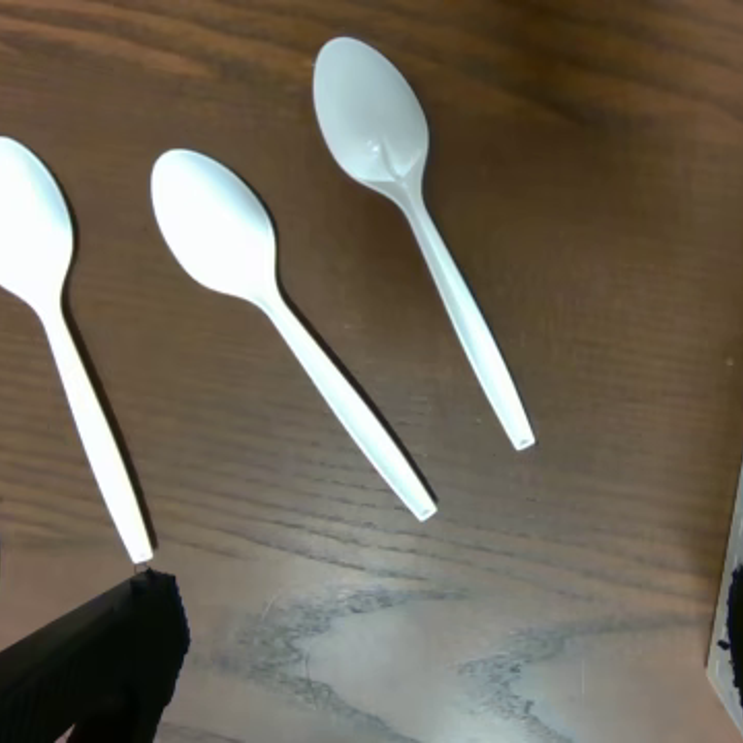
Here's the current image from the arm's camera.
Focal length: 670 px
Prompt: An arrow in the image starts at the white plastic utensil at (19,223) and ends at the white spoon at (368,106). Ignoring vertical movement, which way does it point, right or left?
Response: Right.

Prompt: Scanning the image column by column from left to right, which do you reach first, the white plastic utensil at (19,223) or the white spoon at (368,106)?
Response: The white plastic utensil.

